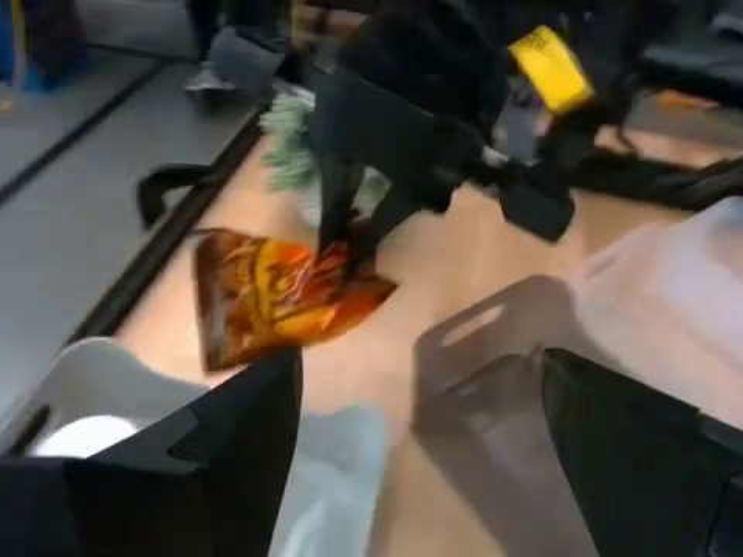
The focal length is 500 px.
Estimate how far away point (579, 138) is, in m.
0.565
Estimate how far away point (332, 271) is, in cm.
27.5
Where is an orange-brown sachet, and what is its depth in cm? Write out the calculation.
Pixel: (277, 302)
Edges: (199, 302), (394, 285)
Apparent size = sqrt((394 - 199)**2 + (302 - 285)**2) = 196 px
True size ~ 10.8 cm
Depth = focal length * true size / apparent size = 500 * 10.8 / 196 = 27.6 cm
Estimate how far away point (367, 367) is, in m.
0.396
